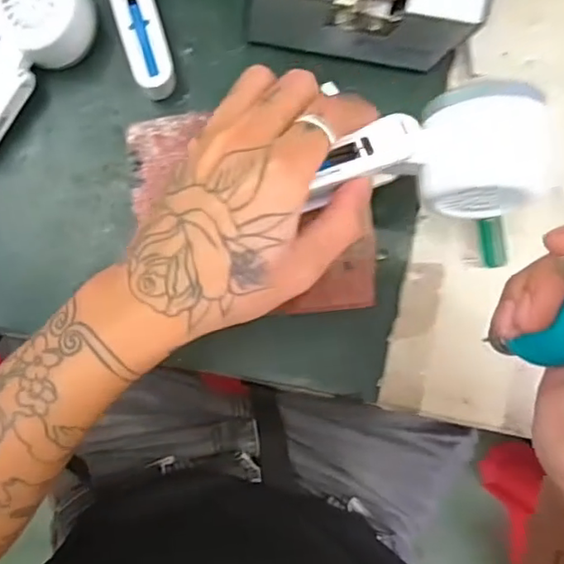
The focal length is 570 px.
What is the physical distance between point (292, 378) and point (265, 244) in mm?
179

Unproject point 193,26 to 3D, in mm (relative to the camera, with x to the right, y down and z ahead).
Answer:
(-65, -174, 396)

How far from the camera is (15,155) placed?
37.9cm

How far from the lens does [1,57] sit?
0.343 m

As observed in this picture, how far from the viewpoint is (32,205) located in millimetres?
380

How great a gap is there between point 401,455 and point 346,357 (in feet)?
0.685

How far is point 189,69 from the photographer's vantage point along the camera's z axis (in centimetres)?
39.3

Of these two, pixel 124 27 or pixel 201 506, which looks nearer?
pixel 124 27

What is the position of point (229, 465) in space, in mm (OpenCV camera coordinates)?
(-53, 173, 530)

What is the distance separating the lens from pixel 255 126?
266 millimetres

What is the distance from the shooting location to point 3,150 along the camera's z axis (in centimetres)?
37.7

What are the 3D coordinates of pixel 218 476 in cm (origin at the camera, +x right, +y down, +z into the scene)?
(-6.2, 18.2, 52.0)

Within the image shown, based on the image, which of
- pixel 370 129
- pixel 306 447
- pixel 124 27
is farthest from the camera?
pixel 306 447

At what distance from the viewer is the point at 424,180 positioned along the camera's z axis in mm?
330

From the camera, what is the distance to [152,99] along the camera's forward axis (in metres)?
0.395

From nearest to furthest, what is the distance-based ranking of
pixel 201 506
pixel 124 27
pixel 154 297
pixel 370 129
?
1. pixel 154 297
2. pixel 370 129
3. pixel 124 27
4. pixel 201 506

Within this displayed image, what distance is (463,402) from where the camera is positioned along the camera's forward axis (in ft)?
1.359

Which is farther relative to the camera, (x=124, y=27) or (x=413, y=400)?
(x=413, y=400)

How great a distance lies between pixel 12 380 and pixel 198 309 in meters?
0.105

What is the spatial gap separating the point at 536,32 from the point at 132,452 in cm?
46.7

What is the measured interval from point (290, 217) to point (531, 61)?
0.824 ft

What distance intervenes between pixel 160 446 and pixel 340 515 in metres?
0.175

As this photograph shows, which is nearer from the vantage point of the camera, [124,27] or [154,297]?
[154,297]
